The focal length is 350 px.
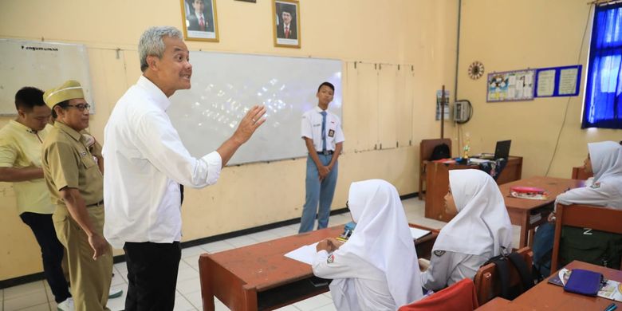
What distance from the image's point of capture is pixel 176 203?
1369 millimetres

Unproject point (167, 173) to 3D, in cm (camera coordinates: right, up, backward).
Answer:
(-51, -6, -123)

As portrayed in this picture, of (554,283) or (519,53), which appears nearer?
(554,283)

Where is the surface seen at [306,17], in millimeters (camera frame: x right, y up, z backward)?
(-54, 1680, -4219)

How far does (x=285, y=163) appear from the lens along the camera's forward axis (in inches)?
167

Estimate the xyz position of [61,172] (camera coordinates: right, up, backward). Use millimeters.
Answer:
(-1274, -87, -1761)

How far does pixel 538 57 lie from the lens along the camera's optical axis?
4.93 m

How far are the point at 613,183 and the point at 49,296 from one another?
4270mm

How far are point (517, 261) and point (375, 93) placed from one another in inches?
149

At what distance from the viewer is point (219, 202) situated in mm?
3830

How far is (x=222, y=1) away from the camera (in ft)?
11.9

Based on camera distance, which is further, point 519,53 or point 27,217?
point 519,53

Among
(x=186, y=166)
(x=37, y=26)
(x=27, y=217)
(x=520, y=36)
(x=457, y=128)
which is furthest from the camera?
(x=457, y=128)

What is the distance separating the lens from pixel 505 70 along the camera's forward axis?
530cm

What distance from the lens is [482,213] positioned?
1.58 m

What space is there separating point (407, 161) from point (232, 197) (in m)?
2.97

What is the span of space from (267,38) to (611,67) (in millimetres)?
4246

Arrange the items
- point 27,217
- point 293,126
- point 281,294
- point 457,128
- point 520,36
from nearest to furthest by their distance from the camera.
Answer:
1. point 281,294
2. point 27,217
3. point 293,126
4. point 520,36
5. point 457,128

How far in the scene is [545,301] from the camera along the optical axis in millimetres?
1235

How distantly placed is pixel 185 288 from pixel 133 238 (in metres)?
1.73

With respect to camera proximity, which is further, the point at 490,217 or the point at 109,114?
the point at 109,114

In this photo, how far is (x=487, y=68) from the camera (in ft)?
18.1

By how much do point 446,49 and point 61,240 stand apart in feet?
18.9
